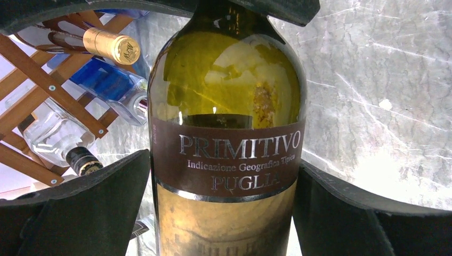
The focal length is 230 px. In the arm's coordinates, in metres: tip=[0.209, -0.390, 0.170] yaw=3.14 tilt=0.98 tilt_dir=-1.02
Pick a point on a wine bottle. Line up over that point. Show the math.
Wine bottle: pixel (226, 90)
Spot straight below the gripper: (301, 134)
Offset right in the picture ≈ 0.043 m, after correcting for the viewing angle (in raw pixels, the point is left of the landing spot)
Offset up in the picture ≈ 0.038 m
Picture right, in the arm's axes = (cos(yaw), sin(yaw)) = (cos(3.14), sin(3.14)) = (-1.000, 0.002)
Picture up, in the arm's axes = (-sin(yaw), cos(yaw)) = (-0.002, -1.000)
Move = offset right * picture right + offset up * picture up = 0.043 * (-1.000, 0.002) + 0.038 * (-0.002, -1.000) = (-0.043, -0.038) m
Goal = tip + move = (0.209, -0.390) + (-0.043, -0.038) = (0.166, -0.428) m
Length of the move = sqrt((-0.043)^2 + (-0.038)^2) = 0.057 m
Lined up to begin with (within 0.02 m)? 0.057 >= 0.02, so no
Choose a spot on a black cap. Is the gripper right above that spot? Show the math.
Black cap: pixel (82, 160)
Spot straight below the gripper: (301, 134)
Offset right in the picture ≈ -0.220 m
Offset up in the picture ≈ -0.038 m
Picture right, in the arm's axes = (cos(yaw), sin(yaw)) = (cos(3.14), sin(3.14)) = (-1.000, 0.002)
Picture up, in the arm's axes = (-sin(yaw), cos(yaw)) = (-0.002, -1.000)
Move = offset right * picture right + offset up * picture up = -0.220 * (-1.000, 0.002) + (-0.038) * (-0.002, -1.000) = (0.220, 0.038) m
Goal = tip + move = (0.209, -0.390) + (0.220, 0.038) = (0.429, -0.352) m
Length of the move = sqrt(0.220^2 + 0.038^2) = 0.223 m
Lined up (within 0.02 m)? 0.223 >= 0.02, so no
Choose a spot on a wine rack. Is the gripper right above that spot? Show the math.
Wine rack: pixel (35, 167)
Spot straight below the gripper: (301, 134)
Offset right in the picture ≈ -0.331 m
Offset up in the picture ≈ -0.063 m
Picture right, in the arm's axes = (cos(yaw), sin(yaw)) = (cos(3.14), sin(3.14)) = (-1.000, 0.002)
Picture up, in the arm's axes = (-sin(yaw), cos(yaw)) = (-0.002, -1.000)
Move = offset right * picture right + offset up * picture up = -0.331 * (-1.000, 0.002) + (-0.063) * (-0.002, -1.000) = (0.331, 0.062) m
Goal = tip + move = (0.209, -0.390) + (0.331, 0.062) = (0.540, -0.328) m
Length of the move = sqrt(0.331^2 + 0.062^2) = 0.337 m
Lined up (within 0.02 m)? 0.337 >= 0.02, so no
